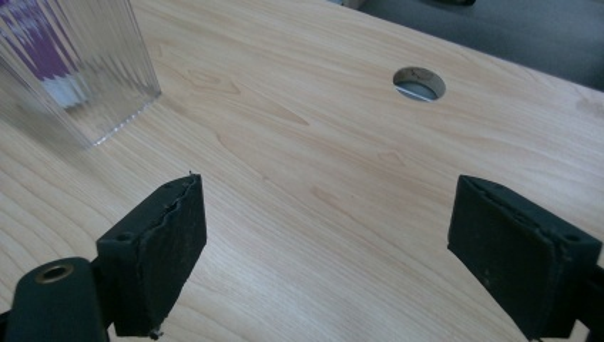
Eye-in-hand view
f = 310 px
depth from camera for the surface at (131, 185)
Depth: 22.6 centimeters.
The surface at (359, 126) — depth?
I'd say 26.3 centimeters.
which is nearer, the surface at (358, 49) or the surface at (64, 71)
The surface at (64, 71) is closest.
